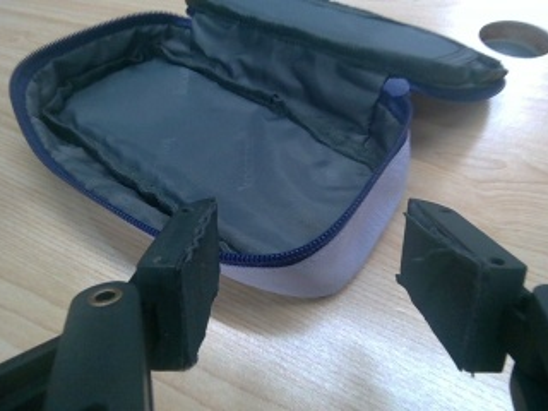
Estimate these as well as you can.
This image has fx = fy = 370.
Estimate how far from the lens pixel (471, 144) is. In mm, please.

208 millimeters.

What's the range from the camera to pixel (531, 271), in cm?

16.2 centimeters.

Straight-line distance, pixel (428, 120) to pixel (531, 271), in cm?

10.2 centimeters.

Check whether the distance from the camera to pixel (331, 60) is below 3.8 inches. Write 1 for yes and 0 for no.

0

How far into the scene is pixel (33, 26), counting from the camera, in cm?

32.9 centimeters.

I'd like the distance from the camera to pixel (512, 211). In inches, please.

7.1 inches.

